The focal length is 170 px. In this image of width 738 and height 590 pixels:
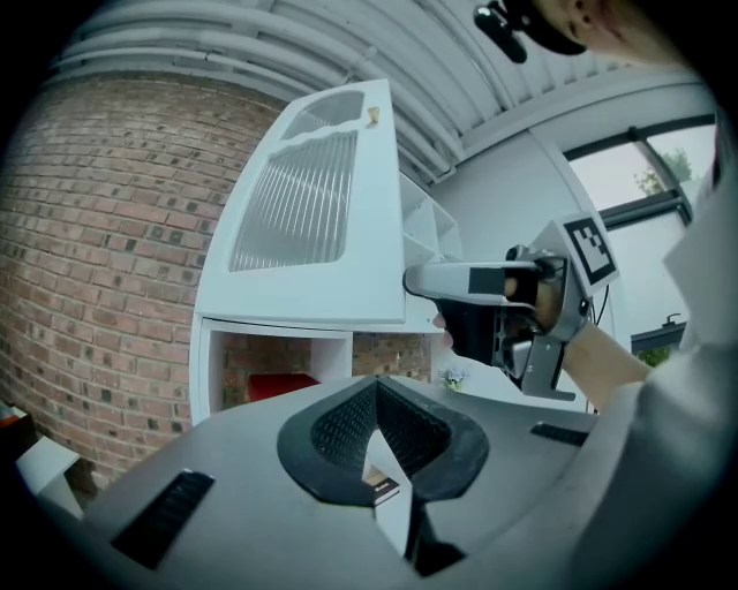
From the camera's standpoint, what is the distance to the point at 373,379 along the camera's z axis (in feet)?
0.328

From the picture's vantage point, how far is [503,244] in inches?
38.83

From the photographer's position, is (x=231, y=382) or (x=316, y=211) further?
(x=231, y=382)

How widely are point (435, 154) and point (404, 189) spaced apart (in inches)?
28.16

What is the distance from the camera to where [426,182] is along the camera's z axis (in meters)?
1.499

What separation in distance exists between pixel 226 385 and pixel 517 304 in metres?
0.691

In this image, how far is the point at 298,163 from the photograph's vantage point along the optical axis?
8.67 inches

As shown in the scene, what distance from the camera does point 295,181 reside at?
20.8 cm

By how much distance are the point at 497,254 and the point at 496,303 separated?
1203 millimetres

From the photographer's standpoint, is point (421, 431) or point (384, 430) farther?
point (384, 430)

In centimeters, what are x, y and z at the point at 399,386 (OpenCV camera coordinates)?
(1.6, 5.4, 9.1)

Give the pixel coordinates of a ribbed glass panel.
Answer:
(306, 195)

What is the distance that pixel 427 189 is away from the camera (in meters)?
1.492

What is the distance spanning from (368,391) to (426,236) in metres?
0.761

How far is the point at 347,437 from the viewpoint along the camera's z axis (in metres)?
0.074

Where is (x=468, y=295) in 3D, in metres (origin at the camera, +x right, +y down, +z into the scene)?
(0.072, 0.003, 0.120)

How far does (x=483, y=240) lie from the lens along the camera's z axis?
109.3 centimetres

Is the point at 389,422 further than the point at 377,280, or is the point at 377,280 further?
the point at 377,280
